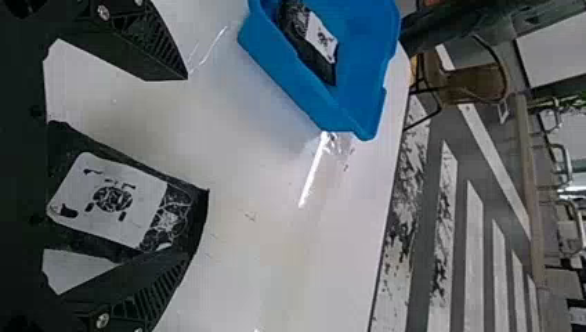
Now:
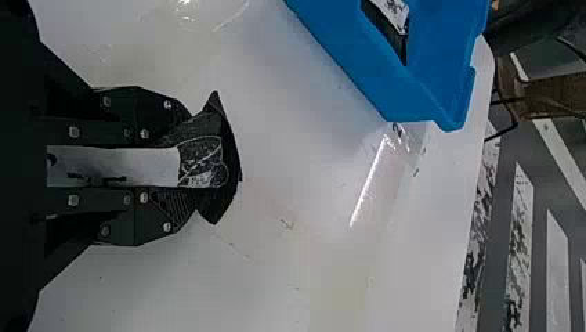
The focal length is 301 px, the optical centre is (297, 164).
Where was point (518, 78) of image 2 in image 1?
[442, 67]
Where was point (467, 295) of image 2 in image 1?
[403, 259]
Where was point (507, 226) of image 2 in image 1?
[435, 197]
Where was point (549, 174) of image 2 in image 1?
[469, 150]
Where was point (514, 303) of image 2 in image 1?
[440, 261]
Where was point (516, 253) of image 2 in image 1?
[442, 219]
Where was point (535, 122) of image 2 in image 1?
[459, 106]
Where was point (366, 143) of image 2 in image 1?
[307, 149]
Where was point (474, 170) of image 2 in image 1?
[393, 162]
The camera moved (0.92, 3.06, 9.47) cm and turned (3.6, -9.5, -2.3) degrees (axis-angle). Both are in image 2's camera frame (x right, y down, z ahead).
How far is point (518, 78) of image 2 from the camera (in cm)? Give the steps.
In image 1: (442, 67)
Lens distortion: small
Without the rotation = (442, 67) rotated by (-3.6, 9.5, 2.3) degrees = (510, 86)
Disparity in x = 510 - 518 = -8 px, too small to triangulate
Depth by eye: about 186.3 cm
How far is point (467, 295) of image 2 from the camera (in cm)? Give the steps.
In image 1: (403, 259)
Lens distortion: small
Without the rotation = (403, 259) rotated by (-3.6, 9.5, 2.3) degrees = (462, 294)
Disparity in x = 462 - 467 = -5 px, too small to triangulate
Depth by eye: about 178.3 cm
